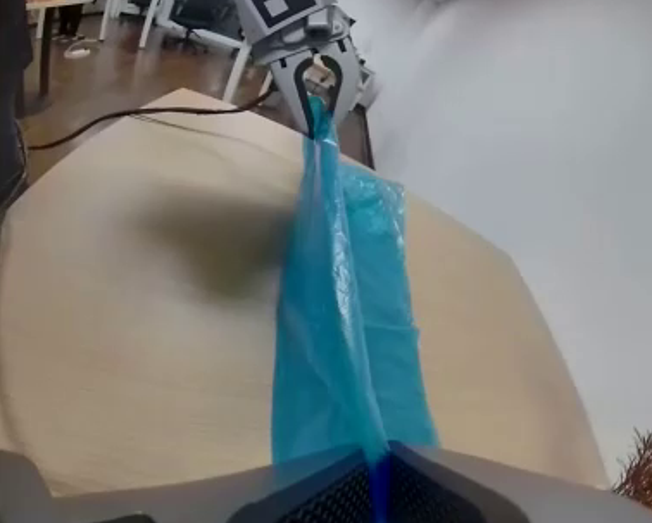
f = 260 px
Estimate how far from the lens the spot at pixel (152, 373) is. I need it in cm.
16.5cm
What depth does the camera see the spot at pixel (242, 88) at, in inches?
104.8in
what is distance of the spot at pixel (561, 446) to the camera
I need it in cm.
24.9cm
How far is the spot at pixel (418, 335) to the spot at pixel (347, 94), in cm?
30.7cm
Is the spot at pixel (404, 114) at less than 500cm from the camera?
yes
